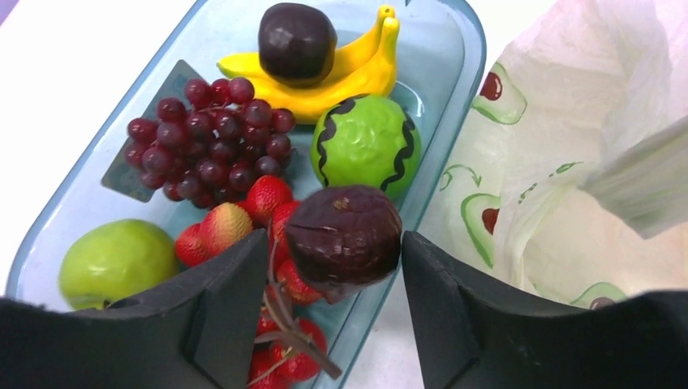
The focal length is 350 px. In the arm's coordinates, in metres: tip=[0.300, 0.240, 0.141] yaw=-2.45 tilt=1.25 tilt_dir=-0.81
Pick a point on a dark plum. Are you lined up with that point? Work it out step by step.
Dark plum: at (344, 235)
Spot straight below the gripper: (334, 237)
Gap right in the image ~ 0.008 m
Gap up in the image ~ -0.005 m
Image right, in the arm's axes = (cos(yaw), sin(yaw)) = (cos(-2.45), sin(-2.45)) = (-0.770, -0.638)
Image up, in the arm's axes = (-sin(yaw), cos(yaw)) = (0.638, -0.770)
Move = gap right * image right + gap up * image up = 0.008 * (-0.770, -0.638) + (-0.005) * (0.638, -0.770) = (-0.009, -0.001) m
Target = tip + move = (0.300, 0.240) + (-0.009, -0.001) = (0.291, 0.239) m
Distance to move = sqrt((-0.009)**2 + (-0.001)**2) = 0.009 m
Lined up (within 0.02 m)? 0.009 < 0.02, so yes
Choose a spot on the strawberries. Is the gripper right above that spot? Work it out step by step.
Strawberries: at (230, 223)
Spot straight below the gripper: (334, 237)
Gap right in the image ~ -0.090 m
Gap up in the image ~ 0.031 m
Image right, in the arm's axes = (cos(yaw), sin(yaw)) = (cos(-2.45), sin(-2.45)) = (-0.770, -0.638)
Image up, in the arm's axes = (-sin(yaw), cos(yaw)) = (0.638, -0.770)
Move = gap right * image right + gap up * image up = -0.090 * (-0.770, -0.638) + 0.031 * (0.638, -0.770) = (0.089, 0.034) m
Target = tip + move = (0.300, 0.240) + (0.089, 0.034) = (0.389, 0.274) m
Distance to move = sqrt(0.089**2 + 0.034**2) = 0.095 m
Lined up (within 0.02 m)? 0.095 >= 0.02, so no
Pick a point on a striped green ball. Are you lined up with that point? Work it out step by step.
Striped green ball: at (365, 142)
Spot straight below the gripper: (334, 237)
Gap right in the image ~ 0.006 m
Gap up in the image ~ 0.078 m
Image right, in the arm's axes = (cos(yaw), sin(yaw)) = (cos(-2.45), sin(-2.45)) = (-0.770, -0.638)
Image up, in the arm's axes = (-sin(yaw), cos(yaw)) = (0.638, -0.770)
Move = gap right * image right + gap up * image up = 0.006 * (-0.770, -0.638) + 0.078 * (0.638, -0.770) = (0.045, -0.064) m
Target = tip + move = (0.300, 0.240) + (0.045, -0.064) = (0.345, 0.176) m
Distance to move = sqrt(0.045**2 + (-0.064)**2) = 0.078 m
Lined up (within 0.02 m)? 0.078 >= 0.02, so no
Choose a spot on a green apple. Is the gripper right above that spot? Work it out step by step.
Green apple: at (113, 259)
Spot straight below the gripper: (334, 237)
Gap right in the image ~ -0.173 m
Gap up in the image ~ 0.008 m, ignoring height (the point only appears below the landing spot because of the viewpoint)
Image right, in the arm's axes = (cos(yaw), sin(yaw)) = (cos(-2.45), sin(-2.45)) = (-0.770, -0.638)
Image up, in the arm's axes = (-sin(yaw), cos(yaw)) = (0.638, -0.770)
Move = gap right * image right + gap up * image up = -0.173 * (-0.770, -0.638) + 0.008 * (0.638, -0.770) = (0.138, 0.104) m
Target = tip + move = (0.300, 0.240) + (0.138, 0.104) = (0.438, 0.344) m
Distance to move = sqrt(0.138**2 + 0.104**2) = 0.173 m
Lined up (within 0.02 m)? 0.173 >= 0.02, so no
